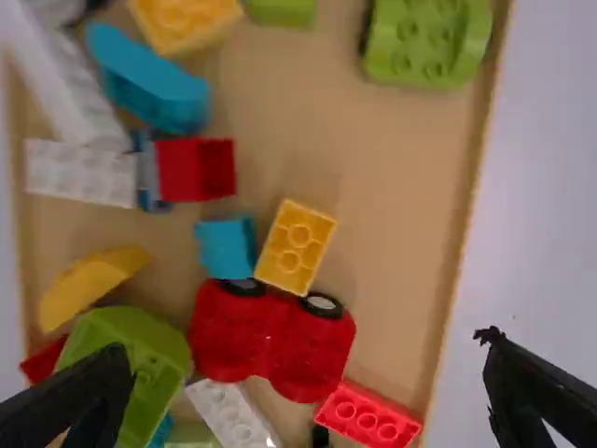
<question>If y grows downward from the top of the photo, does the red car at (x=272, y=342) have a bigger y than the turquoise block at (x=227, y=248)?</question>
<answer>yes</answer>
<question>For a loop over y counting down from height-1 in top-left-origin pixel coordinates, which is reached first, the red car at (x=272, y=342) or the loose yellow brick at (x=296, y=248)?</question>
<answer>the red car</answer>
